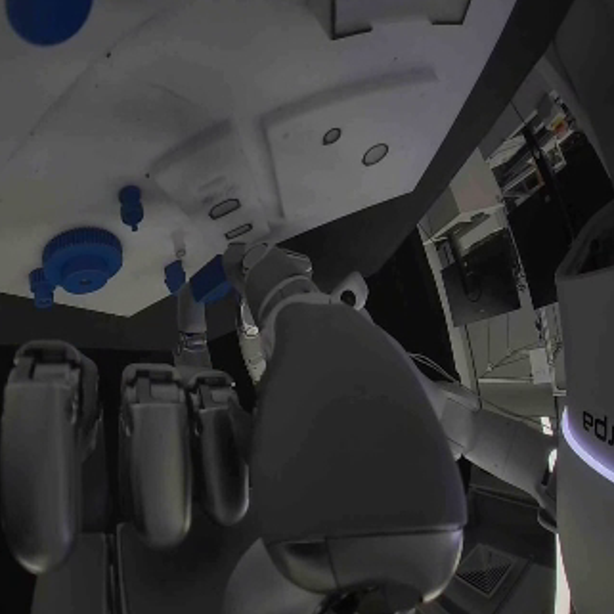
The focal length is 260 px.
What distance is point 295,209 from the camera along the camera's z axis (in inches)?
9.09

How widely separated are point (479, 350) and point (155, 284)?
451.5 centimetres

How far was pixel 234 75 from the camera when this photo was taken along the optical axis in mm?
101

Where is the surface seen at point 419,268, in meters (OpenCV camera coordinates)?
(0.672, -0.187, 1.479)

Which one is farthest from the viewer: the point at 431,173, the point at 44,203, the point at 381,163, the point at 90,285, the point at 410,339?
the point at 410,339

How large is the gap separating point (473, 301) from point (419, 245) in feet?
1.583

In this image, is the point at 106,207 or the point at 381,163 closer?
the point at 106,207

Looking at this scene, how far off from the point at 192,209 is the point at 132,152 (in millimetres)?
58

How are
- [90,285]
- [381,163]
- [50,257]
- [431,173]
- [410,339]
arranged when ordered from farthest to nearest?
[410,339] > [431,173] > [381,163] > [90,285] > [50,257]

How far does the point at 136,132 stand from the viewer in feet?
0.320

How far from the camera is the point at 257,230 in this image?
0.758 ft

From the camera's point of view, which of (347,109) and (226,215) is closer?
(347,109)

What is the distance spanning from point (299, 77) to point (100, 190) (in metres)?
0.121

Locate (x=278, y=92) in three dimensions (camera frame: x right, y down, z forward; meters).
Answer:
(-0.011, -0.092, 0.121)

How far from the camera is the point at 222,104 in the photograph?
112mm

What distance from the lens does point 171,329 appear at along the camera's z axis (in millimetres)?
432

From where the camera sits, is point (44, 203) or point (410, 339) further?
point (410, 339)

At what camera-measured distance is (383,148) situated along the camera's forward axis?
188mm

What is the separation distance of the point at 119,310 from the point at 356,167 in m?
0.291

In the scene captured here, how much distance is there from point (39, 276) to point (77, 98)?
12.9 cm

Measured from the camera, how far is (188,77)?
90mm

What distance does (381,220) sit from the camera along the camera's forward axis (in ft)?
1.188

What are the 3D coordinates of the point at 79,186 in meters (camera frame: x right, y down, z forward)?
(-0.120, -0.059, 0.099)
